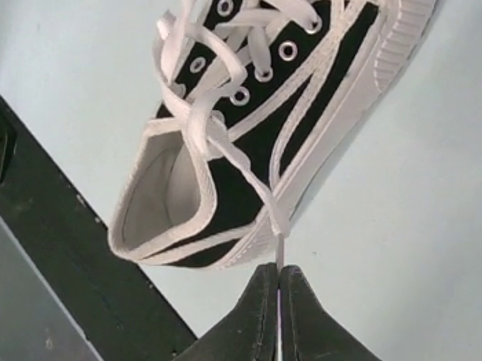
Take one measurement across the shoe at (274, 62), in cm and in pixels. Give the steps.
Real size ≈ 9.8 cm
Opposite edges: (181, 2), (359, 117)
Size in pixels = √((359 - 181)² + (117 - 2)²) = 212 px
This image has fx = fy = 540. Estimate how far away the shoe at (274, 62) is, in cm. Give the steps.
Distance = focal length · real size / size in pixels = 540 · 9.8 / 212 = 25.0 cm
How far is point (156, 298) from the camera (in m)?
0.43
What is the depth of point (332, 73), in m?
0.24
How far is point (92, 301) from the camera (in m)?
0.48
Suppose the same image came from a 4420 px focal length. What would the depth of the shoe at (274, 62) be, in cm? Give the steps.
Distance = focal length · real size / size in pixels = 4420 · 9.8 / 212 = 204.3 cm
